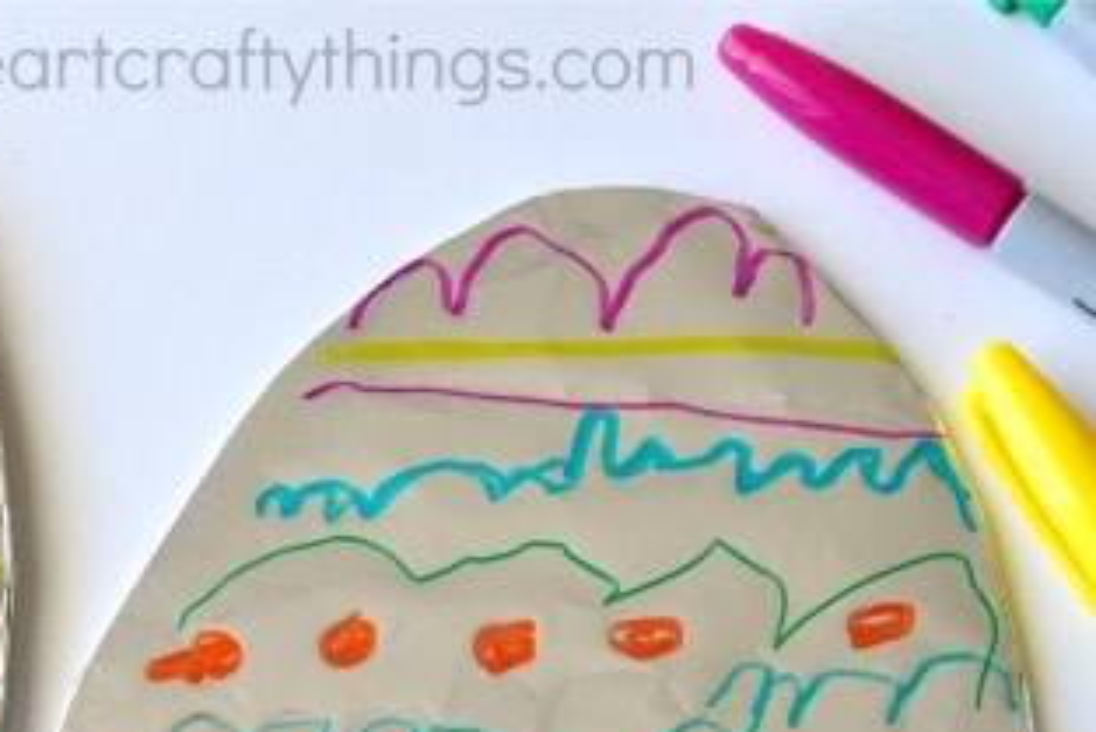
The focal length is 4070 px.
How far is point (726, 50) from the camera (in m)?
0.63
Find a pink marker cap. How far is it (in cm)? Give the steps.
Location: (877, 134)
Edge pixels: (726, 36), (1006, 218)
Size in pixels = √((1006 − 726)² + (218 − 36)²) = 334 px
True size ≈ 5.1 cm
Distance from the camera = focal length × true size ÷ size in pixels = 4070 × 5.1 ÷ 334 = 62.1 cm
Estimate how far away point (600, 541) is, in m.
0.61
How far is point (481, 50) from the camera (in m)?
0.64
